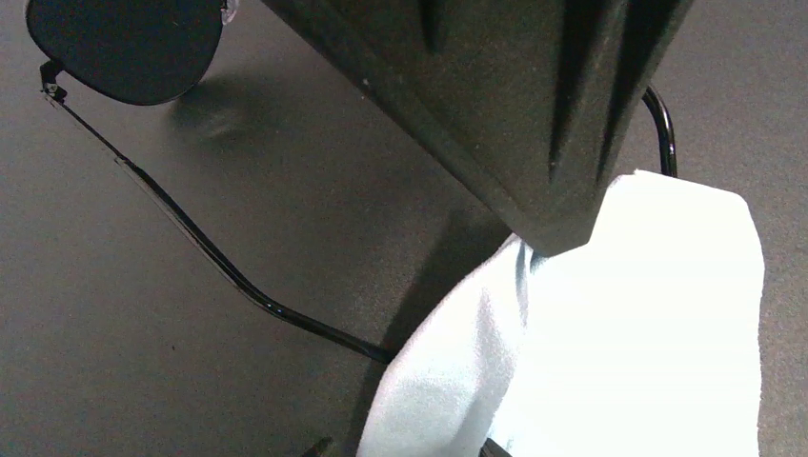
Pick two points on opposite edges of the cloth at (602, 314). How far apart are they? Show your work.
Actual size: about 8.2 cm
Opposite edges: (430, 314), (757, 314)
Size in pixels = 757 - 430 = 327 px
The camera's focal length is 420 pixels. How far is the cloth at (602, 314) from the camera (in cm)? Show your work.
Depth = focal length * actual size / size in pixels = 420 * 8.2 / 327 = 10.5 cm
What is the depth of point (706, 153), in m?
0.125
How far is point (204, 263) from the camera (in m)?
0.140
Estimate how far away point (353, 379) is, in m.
0.122
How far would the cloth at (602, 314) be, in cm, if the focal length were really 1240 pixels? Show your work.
Depth = focal length * actual size / size in pixels = 1240 * 8.2 / 327 = 31.1 cm
